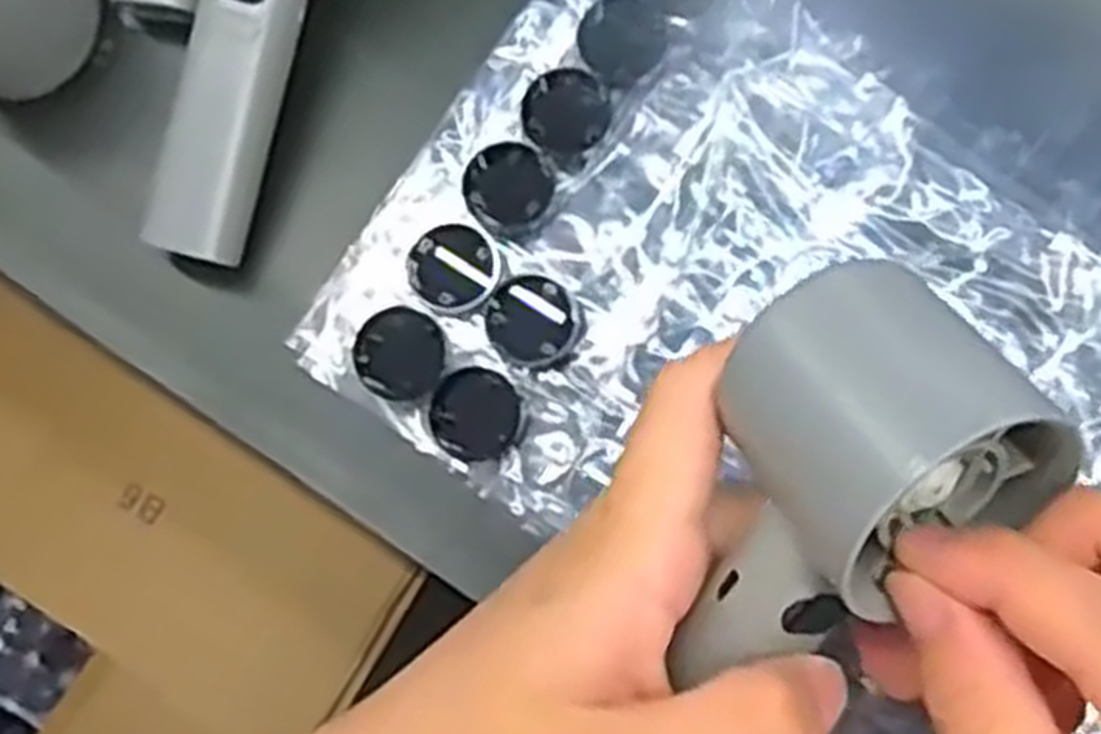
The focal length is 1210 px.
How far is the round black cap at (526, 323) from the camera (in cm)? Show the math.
Opposite edges: (484, 323), (581, 323)
Actual span ≈ 3.2 cm
Span in the image = 581 - 484 = 97 px
Depth = focal length · actual span / span in the image = 1210 · 3.2 / 97 = 39.9 cm
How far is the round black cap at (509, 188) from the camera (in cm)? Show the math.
Opposite edges: (509, 140), (509, 236)
Actual span ≈ 3.1 cm
Span in the image = 236 - 140 = 96 px
Depth = focal length · actual span / span in the image = 1210 · 3.1 / 96 = 39.1 cm
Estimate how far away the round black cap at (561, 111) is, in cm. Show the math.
Opposite edges: (597, 77), (536, 147)
Actual span ≈ 3.1 cm
Span in the image = √((597 - 536)² + (147 - 77)²) = 93 px
Depth = focal length · actual span / span in the image = 1210 · 3.1 / 93 = 40.3 cm
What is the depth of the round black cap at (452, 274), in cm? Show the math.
Opposite edges: (452, 222), (452, 315)
Actual span ≈ 3.0 cm
Span in the image = 315 - 222 = 93 px
Depth = focal length · actual span / span in the image = 1210 · 3.0 / 93 = 39.0 cm
